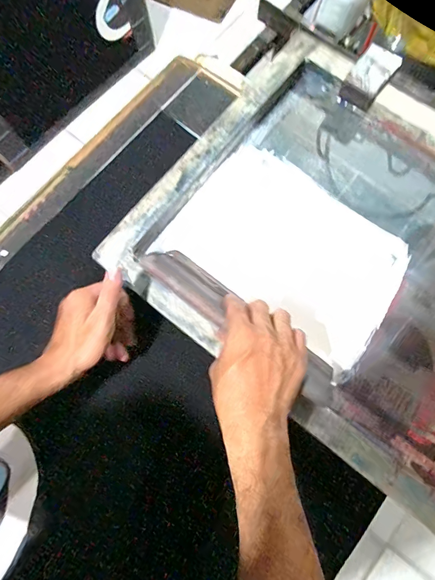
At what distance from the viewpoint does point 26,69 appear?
1240 mm

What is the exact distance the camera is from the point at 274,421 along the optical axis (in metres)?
0.312

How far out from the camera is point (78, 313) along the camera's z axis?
38.6 cm

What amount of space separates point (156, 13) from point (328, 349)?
184.4 cm

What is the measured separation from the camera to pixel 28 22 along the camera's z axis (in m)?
1.157

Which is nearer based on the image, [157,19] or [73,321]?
[73,321]

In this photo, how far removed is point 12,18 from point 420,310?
1418 mm

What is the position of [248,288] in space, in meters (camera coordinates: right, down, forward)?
(0.046, -0.002, 0.534)

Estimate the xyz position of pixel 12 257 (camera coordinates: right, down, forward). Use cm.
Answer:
(-29.3, -4.6, 51.2)

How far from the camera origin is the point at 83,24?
1277mm

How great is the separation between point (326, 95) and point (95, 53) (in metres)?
1.188

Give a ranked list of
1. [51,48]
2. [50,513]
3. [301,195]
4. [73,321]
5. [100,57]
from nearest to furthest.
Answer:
1. [73,321]
2. [50,513]
3. [301,195]
4. [51,48]
5. [100,57]

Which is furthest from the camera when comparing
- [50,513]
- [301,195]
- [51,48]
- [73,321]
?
[51,48]

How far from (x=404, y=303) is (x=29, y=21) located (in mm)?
1409

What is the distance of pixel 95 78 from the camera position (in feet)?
4.663

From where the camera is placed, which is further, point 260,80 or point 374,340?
point 260,80

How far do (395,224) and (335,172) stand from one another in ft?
0.373

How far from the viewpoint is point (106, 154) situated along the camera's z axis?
0.544 meters

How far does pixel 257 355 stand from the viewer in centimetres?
32.5

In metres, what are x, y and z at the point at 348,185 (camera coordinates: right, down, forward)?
(0.192, -0.153, 0.524)

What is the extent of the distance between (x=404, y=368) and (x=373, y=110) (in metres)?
0.377

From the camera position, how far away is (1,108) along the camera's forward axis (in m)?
1.252

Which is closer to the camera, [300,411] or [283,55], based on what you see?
[300,411]
